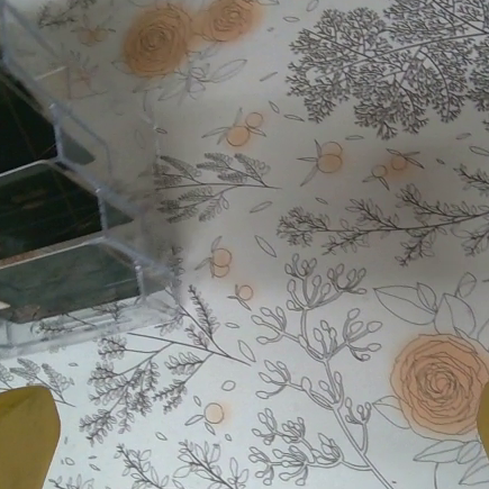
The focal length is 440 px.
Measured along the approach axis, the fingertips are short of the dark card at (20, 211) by 9.1 cm.
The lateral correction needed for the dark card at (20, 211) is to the left.
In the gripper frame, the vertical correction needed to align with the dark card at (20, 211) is 0.8 cm up.
